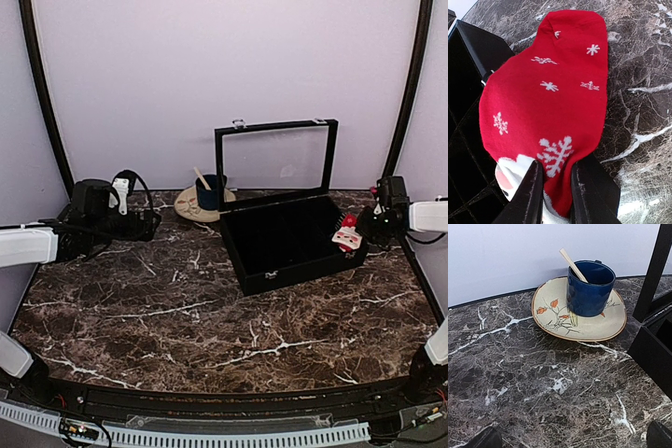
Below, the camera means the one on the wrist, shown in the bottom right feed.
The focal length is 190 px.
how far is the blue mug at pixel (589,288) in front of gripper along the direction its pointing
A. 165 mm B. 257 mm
B
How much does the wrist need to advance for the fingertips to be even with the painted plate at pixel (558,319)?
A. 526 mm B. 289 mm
B
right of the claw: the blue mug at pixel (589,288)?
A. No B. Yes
B
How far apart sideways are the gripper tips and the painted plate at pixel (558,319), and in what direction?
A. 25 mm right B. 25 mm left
B
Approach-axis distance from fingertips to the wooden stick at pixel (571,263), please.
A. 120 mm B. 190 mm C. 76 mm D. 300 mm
D
